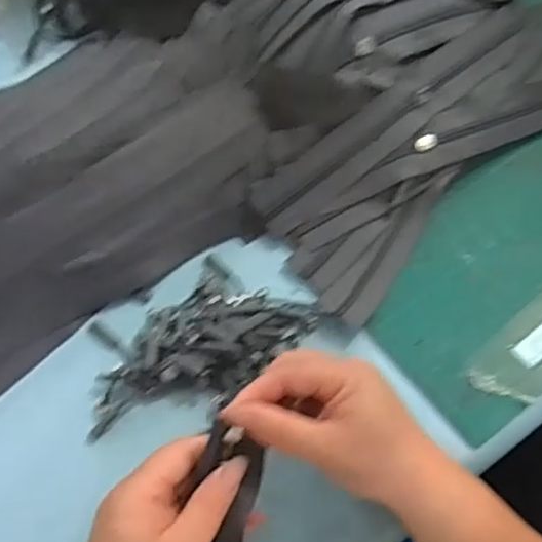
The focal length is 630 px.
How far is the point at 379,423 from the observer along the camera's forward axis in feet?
1.095

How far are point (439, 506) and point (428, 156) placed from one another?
27.0cm

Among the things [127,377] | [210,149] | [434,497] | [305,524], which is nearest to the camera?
[434,497]

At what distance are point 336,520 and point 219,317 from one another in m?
0.157

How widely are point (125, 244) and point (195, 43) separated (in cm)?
17.8

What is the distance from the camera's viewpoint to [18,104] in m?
0.562

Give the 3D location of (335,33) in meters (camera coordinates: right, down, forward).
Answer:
(0.051, -0.172, 0.486)

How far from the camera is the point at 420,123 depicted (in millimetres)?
485

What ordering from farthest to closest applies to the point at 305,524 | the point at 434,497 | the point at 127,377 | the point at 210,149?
the point at 210,149 → the point at 127,377 → the point at 305,524 → the point at 434,497

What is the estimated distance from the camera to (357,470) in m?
0.334

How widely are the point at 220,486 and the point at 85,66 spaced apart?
38.6 centimetres

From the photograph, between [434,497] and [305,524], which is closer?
[434,497]

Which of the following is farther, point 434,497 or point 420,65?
point 420,65

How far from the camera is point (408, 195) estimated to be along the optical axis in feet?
1.588

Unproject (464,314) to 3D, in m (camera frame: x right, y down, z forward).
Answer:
(0.142, 0.033, 0.445)

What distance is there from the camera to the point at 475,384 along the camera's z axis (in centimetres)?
41.5

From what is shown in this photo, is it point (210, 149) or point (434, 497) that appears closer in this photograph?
point (434, 497)

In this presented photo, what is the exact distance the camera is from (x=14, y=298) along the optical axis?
0.463 m

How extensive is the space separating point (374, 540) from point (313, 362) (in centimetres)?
12.3

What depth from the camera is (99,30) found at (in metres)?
0.611

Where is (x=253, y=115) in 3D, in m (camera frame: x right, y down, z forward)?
(-0.009, -0.112, 0.490)

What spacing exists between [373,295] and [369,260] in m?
0.030

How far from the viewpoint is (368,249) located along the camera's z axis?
1.565ft
